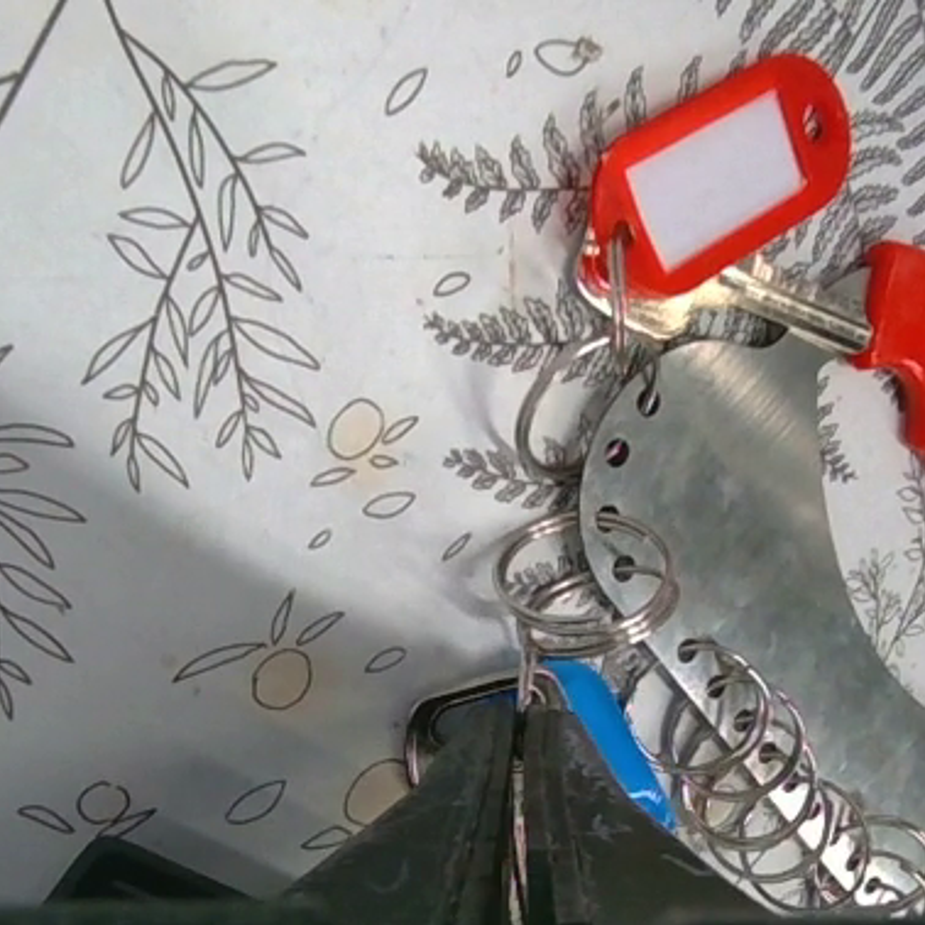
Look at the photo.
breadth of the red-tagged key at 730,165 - 0.022 m
